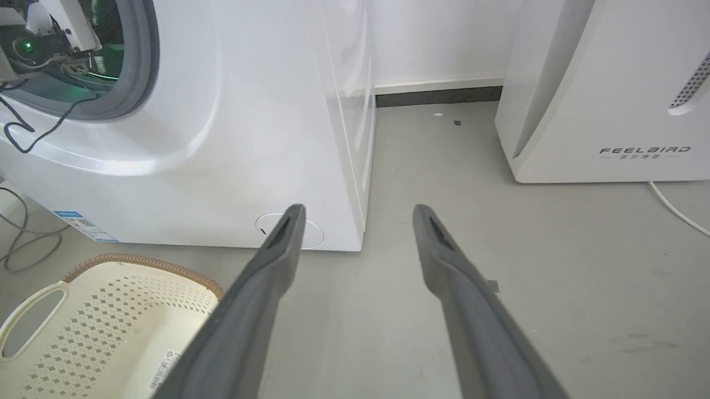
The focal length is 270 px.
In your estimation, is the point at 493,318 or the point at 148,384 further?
the point at 148,384

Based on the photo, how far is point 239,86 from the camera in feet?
0.84

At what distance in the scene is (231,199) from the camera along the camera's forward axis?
39.9 cm

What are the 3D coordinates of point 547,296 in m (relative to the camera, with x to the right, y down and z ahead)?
(0.302, 0.157, 0.418)

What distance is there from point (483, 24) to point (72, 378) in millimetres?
1022

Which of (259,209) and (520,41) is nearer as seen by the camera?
(259,209)

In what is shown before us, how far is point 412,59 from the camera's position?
0.72 m

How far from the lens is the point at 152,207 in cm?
44.4

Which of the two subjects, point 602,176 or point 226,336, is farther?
point 602,176

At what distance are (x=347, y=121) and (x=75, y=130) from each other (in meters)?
0.37

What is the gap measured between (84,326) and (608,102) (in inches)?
33.72

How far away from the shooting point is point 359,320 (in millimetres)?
436

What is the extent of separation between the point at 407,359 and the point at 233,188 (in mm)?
347

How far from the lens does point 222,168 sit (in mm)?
348

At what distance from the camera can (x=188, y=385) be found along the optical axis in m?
0.05

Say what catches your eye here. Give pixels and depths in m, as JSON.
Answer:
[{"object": "white FEELBIRD appliance", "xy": [599, 100], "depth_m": 0.384}, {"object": "washing machine", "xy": [250, 139], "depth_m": 0.305}]

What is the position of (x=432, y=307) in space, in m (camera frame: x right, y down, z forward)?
(0.125, 0.177, 0.432)

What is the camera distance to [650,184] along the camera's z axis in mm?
506
